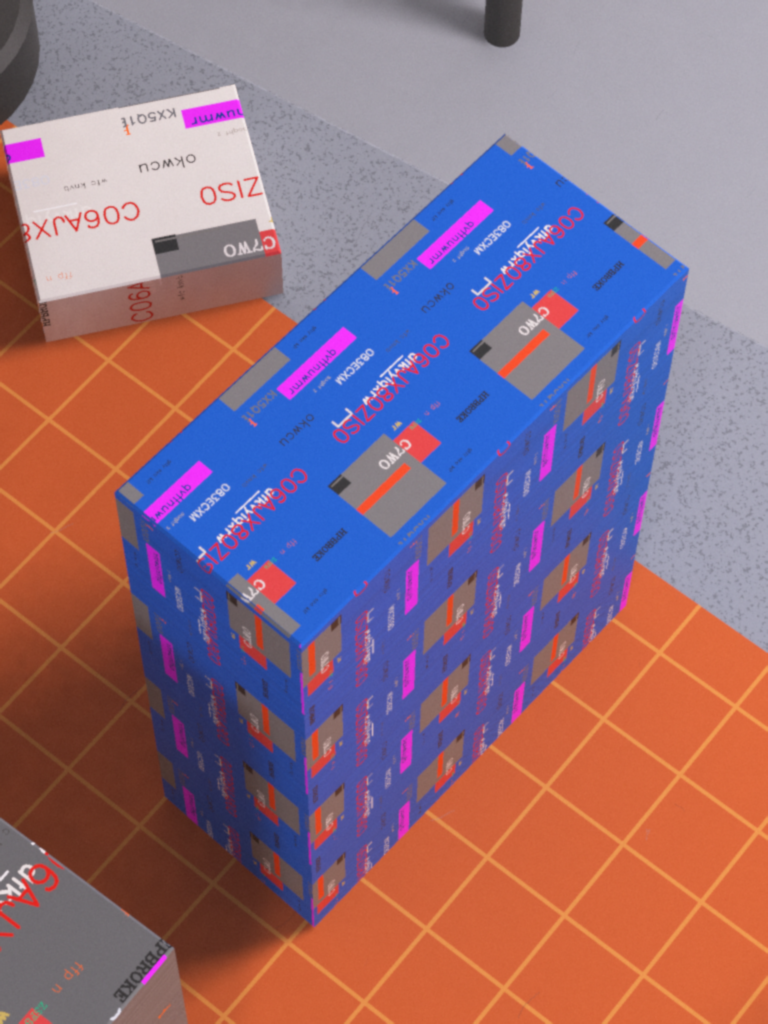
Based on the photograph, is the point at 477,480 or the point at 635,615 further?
the point at 635,615

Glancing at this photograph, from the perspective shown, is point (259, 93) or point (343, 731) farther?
point (259, 93)

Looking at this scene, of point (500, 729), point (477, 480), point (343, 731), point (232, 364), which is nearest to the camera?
point (477, 480)

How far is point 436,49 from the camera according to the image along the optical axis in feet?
6.96

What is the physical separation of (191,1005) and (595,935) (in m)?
0.13

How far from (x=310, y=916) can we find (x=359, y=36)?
1.34m

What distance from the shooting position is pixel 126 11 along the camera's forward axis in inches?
84.18

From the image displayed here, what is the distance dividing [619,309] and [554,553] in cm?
10.6

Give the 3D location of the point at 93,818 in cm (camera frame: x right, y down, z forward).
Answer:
(-9.5, 10.0, 90.5)

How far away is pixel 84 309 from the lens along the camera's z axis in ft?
3.21

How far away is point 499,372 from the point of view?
74.1 centimetres

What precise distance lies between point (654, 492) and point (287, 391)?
0.842 feet

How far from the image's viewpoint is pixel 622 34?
83.89 inches

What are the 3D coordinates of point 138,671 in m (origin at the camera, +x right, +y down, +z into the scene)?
(-0.082, 0.053, 0.930)

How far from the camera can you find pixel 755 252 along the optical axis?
2.04 metres

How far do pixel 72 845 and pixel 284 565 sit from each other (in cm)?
22.3

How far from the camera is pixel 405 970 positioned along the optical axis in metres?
0.88

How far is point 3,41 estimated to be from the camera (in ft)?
3.31

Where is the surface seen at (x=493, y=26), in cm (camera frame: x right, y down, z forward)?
(8.3, -36.8, 210.5)

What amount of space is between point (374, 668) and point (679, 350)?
27.2 centimetres

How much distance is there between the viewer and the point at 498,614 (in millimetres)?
826

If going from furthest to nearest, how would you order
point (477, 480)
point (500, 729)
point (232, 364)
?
point (232, 364) > point (500, 729) > point (477, 480)

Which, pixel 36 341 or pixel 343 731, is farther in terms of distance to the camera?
pixel 36 341
